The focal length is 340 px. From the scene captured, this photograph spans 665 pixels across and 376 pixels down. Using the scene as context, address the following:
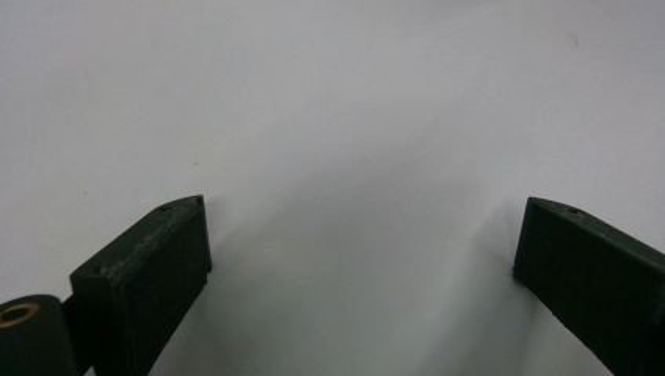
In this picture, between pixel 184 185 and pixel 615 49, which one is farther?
pixel 615 49

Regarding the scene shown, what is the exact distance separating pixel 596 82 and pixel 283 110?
0.125 metres

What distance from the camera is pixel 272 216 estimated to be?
0.110 m

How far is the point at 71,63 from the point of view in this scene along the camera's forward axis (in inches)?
5.49

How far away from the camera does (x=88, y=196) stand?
112 mm

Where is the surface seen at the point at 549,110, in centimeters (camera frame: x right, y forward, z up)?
(8.3, 12.9, 3.0)

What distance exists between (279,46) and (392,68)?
4.8 cm

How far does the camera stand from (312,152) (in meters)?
0.120

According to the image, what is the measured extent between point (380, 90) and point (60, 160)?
11.9cm

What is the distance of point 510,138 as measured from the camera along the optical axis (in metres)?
0.123

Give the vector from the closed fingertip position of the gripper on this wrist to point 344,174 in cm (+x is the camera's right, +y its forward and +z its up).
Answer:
(-0.6, 0.3, 1.2)

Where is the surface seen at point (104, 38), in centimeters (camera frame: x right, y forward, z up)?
(-9.9, 14.6, 6.5)

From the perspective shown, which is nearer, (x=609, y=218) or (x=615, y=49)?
(x=609, y=218)

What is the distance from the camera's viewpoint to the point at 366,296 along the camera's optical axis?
0.099m

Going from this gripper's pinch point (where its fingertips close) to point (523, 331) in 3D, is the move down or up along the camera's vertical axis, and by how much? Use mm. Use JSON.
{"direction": "down", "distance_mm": 33}

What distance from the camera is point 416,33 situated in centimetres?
14.7

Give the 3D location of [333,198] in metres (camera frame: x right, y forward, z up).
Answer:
(0.000, 0.113, -0.003)

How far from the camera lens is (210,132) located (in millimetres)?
124

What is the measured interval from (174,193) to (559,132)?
13.8 cm

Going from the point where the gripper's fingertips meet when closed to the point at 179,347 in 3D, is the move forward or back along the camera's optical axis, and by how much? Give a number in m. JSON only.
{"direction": "back", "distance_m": 0.020}

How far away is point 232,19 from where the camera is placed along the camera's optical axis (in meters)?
0.151

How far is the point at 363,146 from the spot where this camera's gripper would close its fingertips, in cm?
2.4

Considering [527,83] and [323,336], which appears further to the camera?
[527,83]

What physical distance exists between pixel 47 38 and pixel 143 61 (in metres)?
0.048

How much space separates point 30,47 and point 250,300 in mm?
146
